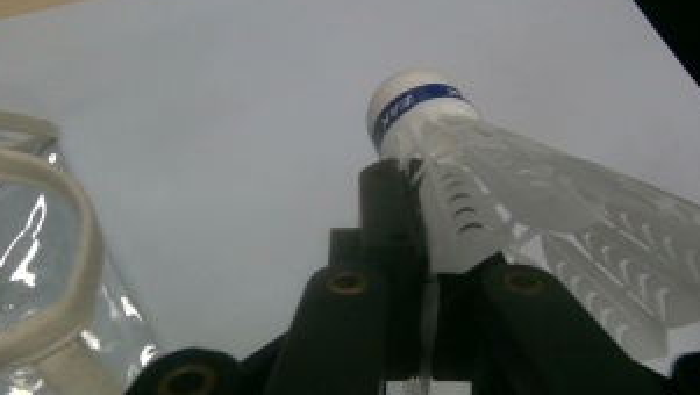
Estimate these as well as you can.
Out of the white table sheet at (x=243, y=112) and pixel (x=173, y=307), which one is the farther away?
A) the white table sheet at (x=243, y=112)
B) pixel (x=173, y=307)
A
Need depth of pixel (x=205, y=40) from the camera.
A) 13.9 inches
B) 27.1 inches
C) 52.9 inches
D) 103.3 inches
A
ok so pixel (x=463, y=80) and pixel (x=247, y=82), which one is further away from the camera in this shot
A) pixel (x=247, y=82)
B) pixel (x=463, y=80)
B
